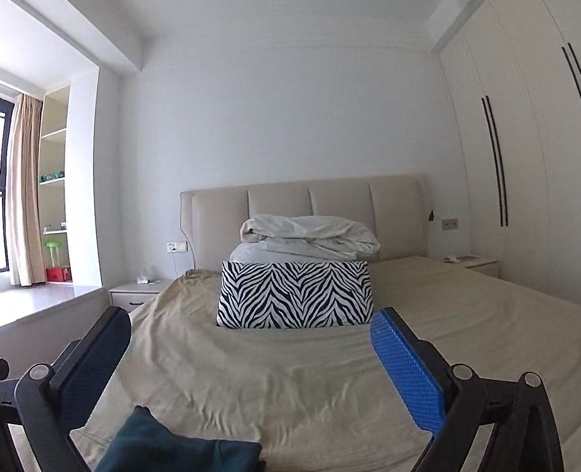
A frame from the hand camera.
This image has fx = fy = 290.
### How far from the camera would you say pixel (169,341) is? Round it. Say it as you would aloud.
eighty-two centimetres

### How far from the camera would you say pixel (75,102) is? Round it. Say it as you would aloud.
one hundred sixty-four centimetres

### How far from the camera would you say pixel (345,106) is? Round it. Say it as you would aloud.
two hundred four centimetres

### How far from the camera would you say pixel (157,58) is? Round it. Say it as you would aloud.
one hundred ninety-seven centimetres

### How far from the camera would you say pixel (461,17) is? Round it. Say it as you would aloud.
one hundred forty-five centimetres

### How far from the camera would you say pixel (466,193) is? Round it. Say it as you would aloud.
two hundred twelve centimetres

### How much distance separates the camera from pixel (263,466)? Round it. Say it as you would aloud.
thirty-five centimetres

